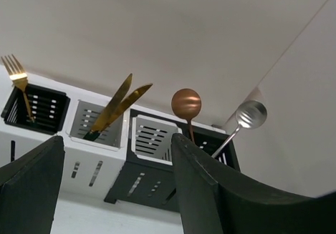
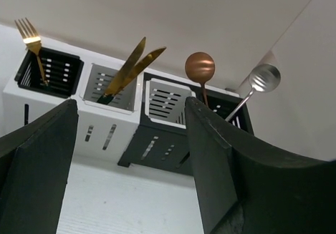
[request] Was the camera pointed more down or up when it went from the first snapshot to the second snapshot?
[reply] down
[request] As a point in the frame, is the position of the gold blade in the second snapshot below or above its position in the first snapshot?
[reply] above
